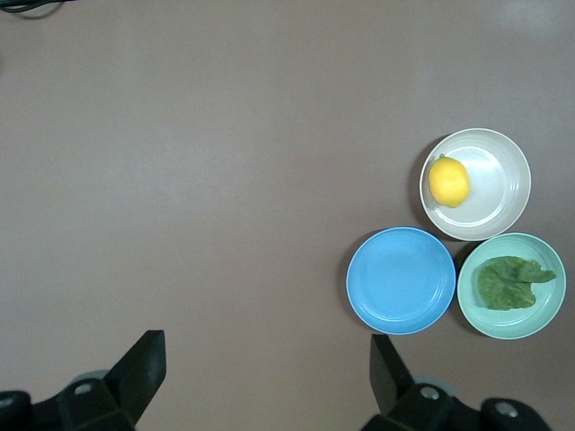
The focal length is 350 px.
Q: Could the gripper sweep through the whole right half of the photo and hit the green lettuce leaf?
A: yes
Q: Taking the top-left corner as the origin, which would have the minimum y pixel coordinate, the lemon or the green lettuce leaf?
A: the lemon
